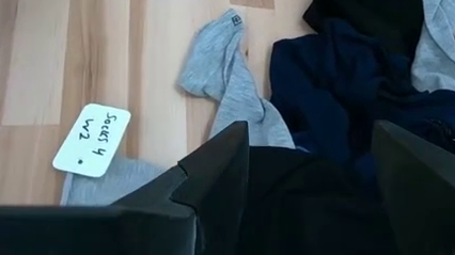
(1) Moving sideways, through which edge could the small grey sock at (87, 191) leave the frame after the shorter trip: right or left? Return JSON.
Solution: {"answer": "left"}
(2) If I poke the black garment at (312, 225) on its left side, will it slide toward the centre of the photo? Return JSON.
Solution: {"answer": "no"}
